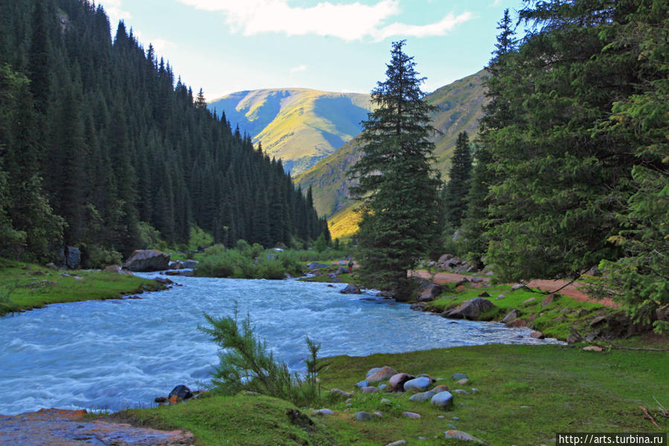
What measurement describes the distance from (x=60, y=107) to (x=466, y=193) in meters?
49.5

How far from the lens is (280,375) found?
6461 millimetres

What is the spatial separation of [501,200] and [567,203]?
270cm

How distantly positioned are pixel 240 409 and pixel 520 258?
9705 mm

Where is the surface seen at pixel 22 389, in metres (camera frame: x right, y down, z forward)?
(-7.38, 3.94, 9.12)

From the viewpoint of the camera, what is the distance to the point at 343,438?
4.61m

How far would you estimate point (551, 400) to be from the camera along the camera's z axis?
20.5 ft

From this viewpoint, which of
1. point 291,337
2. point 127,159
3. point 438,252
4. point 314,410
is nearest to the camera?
point 314,410

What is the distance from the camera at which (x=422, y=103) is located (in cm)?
2642

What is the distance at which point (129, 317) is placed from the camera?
18750 millimetres

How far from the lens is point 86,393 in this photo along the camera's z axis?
9023mm

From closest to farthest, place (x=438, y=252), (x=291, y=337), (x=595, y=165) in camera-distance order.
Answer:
(x=595, y=165) → (x=291, y=337) → (x=438, y=252)

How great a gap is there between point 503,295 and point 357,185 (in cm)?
1271

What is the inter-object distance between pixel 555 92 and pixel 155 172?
76477 millimetres

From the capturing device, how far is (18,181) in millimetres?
32156

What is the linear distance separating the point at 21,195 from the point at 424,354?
1396 inches

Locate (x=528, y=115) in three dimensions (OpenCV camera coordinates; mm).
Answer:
(5773, -3207, 11461)

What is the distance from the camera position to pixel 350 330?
1628 centimetres

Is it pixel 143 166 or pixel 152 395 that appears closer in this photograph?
pixel 152 395

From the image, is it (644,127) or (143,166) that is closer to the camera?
(644,127)

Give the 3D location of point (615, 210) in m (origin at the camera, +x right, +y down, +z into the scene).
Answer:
(7.26, -0.33, 9.98)

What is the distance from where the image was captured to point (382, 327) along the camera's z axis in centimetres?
1683

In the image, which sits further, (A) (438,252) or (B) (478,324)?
(A) (438,252)
